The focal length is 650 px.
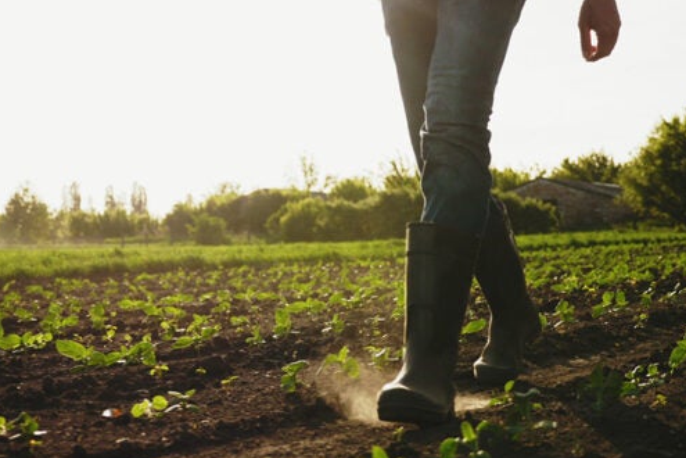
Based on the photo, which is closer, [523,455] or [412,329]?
[523,455]

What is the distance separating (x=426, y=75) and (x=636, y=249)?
40.9 ft

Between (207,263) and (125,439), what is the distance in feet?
42.0

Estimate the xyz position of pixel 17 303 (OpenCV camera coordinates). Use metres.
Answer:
(-3.13, 0.71, 6.20)

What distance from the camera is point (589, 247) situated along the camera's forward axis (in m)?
15.9

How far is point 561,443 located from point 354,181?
56678 millimetres

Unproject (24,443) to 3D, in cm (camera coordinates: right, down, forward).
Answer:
(-81, 55, 164)

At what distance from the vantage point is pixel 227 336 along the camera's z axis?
3.41 meters

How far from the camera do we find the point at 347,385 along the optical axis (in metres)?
2.28

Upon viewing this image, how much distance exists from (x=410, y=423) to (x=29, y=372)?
1.75m

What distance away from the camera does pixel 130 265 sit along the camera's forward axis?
1393 centimetres

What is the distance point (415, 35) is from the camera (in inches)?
87.6

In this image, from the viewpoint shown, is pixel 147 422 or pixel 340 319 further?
pixel 340 319

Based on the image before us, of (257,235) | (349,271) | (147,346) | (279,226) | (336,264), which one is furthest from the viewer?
(257,235)

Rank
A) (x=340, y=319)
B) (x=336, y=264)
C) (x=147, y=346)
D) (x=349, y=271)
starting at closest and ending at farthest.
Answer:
(x=147, y=346)
(x=340, y=319)
(x=349, y=271)
(x=336, y=264)

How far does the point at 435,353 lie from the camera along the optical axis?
1691mm

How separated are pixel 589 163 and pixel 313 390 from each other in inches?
2936

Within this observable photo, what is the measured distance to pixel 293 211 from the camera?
38.1 m

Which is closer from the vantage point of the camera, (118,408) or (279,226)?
(118,408)

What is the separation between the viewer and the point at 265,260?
14323 mm

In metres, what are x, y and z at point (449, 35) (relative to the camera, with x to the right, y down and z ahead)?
(0.31, -0.56, 1.90)

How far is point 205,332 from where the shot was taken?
123 inches

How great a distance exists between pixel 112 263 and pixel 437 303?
13222mm
